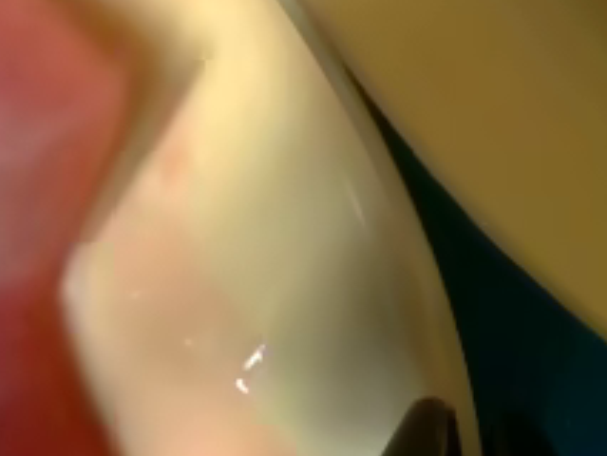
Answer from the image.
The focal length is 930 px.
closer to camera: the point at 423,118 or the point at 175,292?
The point at 423,118
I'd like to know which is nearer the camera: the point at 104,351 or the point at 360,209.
The point at 360,209
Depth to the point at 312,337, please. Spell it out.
Four inches
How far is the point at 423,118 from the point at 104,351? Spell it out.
Two inches
